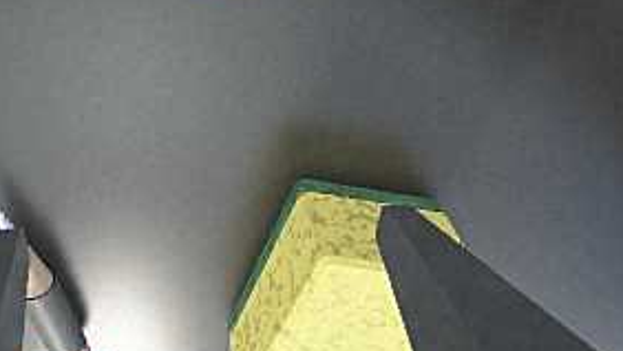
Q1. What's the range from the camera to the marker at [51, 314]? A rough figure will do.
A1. approximately 231 mm

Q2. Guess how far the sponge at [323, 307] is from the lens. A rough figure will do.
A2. approximately 220 mm

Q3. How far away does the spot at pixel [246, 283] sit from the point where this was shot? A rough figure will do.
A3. approximately 266 mm

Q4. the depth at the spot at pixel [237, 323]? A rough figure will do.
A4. approximately 268 mm

